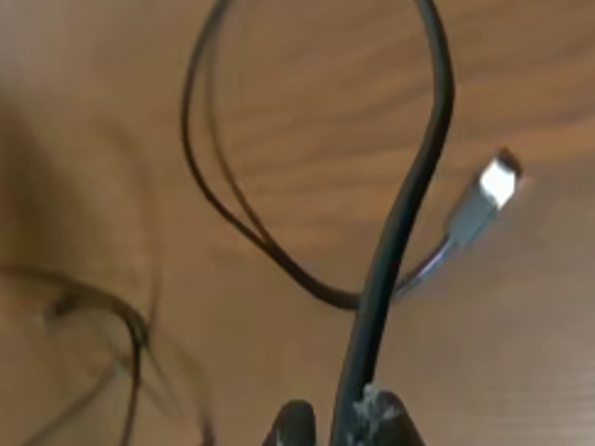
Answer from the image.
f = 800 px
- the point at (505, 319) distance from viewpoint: 0.338 metres
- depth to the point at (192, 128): 0.455 metres
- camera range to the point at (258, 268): 0.434 metres
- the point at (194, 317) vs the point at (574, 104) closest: the point at (574, 104)
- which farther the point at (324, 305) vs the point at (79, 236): the point at (79, 236)
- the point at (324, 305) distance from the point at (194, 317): 0.103 metres
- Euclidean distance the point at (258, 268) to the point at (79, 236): 0.170 metres
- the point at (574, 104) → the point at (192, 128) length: 0.225 metres
